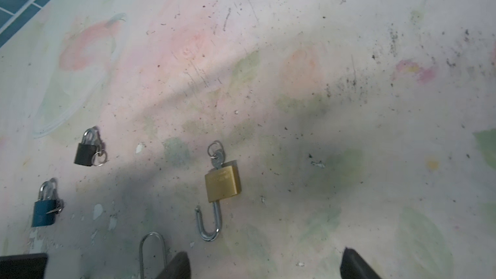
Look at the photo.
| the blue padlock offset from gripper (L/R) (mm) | left: 314 |
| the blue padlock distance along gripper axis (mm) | 186 |
